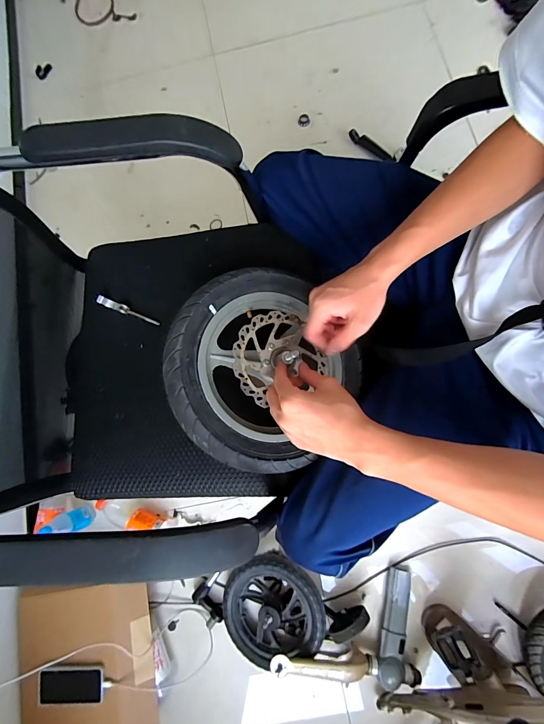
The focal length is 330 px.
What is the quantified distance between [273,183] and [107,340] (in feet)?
1.279

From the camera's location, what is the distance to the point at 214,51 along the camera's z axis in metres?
1.237

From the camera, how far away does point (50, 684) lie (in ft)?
2.571

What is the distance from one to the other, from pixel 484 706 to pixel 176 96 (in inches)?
75.93

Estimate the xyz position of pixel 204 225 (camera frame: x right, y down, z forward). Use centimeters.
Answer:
(-23.1, -46.8, 111.1)

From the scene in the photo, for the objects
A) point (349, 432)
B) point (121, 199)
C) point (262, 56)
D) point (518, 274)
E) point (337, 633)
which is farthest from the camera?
point (262, 56)

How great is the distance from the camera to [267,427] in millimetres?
458

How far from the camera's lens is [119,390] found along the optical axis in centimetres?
55.2

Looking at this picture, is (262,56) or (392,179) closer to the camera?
(392,179)

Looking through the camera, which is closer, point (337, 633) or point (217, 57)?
point (337, 633)

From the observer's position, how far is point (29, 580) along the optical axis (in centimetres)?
31.3

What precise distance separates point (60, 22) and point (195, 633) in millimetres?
2216

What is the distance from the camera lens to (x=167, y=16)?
1.274m

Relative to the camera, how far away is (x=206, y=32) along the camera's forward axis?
1247mm

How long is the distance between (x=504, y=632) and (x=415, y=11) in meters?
2.001

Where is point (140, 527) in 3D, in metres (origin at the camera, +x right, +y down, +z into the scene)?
(-0.355, 0.447, 0.879)

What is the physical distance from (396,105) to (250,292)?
1.079m

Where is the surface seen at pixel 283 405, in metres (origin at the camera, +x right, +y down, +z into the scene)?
(0.012, 0.047, 0.346)

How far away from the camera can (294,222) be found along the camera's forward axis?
536mm

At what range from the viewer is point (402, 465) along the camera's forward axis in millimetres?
310

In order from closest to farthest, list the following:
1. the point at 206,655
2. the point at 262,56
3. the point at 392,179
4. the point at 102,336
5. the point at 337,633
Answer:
the point at 392,179
the point at 102,336
the point at 337,633
the point at 206,655
the point at 262,56

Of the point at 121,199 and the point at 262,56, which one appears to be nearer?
the point at 121,199

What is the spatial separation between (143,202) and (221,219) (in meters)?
0.262
